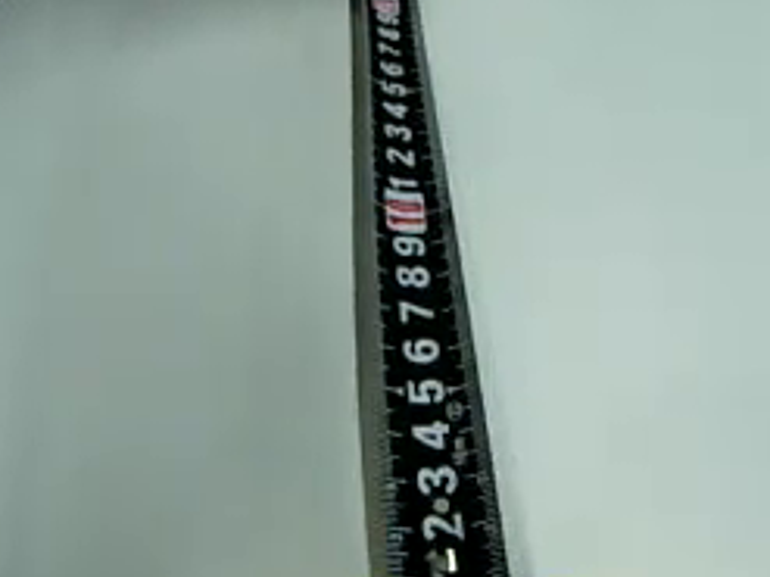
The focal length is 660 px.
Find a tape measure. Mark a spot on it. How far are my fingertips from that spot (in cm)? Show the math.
Where the fingertips would meet: at (478, 562), depth ≈ 12.5 cm
Tape measure: at (444, 569), depth ≈ 11.3 cm
Forward = object depth - fingertip depth = 11.3 - 12.5 = -1.2 cm
Right of the fingertips ≈ -0.7 cm
Down from the fingertips ≈ -0.5 cm
Straight-line distance = √(forward² + right² + down²) = √((-1.2)² + (-0.7)² + (-0.5)²) = 1.5 cm
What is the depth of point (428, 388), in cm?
14.5
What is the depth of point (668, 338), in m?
0.165
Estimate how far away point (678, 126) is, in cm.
20.6
